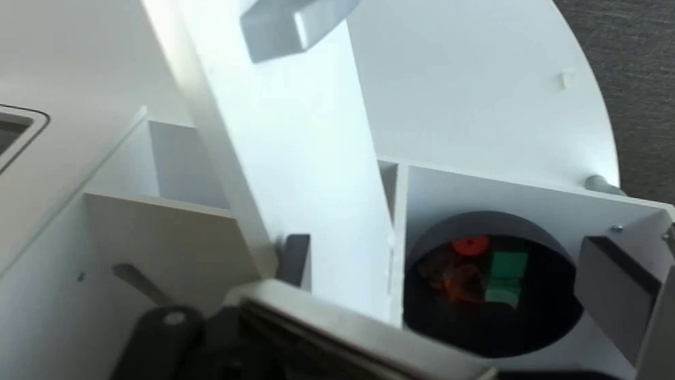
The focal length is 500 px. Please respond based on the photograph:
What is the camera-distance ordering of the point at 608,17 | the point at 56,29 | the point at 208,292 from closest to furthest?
the point at 208,292
the point at 56,29
the point at 608,17

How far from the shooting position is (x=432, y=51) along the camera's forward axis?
1.541 feet

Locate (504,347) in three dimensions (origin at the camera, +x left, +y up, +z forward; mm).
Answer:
(-168, -158, 501)

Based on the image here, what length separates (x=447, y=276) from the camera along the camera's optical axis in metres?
0.50

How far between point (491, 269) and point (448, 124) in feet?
0.50

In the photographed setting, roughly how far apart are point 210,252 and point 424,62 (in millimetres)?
264

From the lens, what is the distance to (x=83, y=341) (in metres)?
0.39

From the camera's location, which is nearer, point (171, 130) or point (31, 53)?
point (171, 130)

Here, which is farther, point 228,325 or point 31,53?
point 31,53

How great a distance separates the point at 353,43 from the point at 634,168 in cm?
120.1

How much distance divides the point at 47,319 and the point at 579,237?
45.1cm

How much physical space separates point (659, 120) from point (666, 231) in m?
1.01

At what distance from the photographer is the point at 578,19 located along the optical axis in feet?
3.78

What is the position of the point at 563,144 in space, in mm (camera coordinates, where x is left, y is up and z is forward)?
(-231, 46, 507)

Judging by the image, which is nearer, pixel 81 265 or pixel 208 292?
pixel 81 265

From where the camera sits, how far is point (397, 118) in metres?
0.51

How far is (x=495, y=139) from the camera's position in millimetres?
513

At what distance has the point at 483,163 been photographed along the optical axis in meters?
0.53

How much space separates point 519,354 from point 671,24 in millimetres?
1020

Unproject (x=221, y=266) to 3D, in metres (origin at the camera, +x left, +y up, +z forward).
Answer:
(0.090, -0.060, 0.397)

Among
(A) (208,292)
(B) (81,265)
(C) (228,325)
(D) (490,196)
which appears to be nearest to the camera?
(C) (228,325)

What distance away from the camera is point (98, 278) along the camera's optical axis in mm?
405

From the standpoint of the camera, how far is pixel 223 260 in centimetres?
39.4
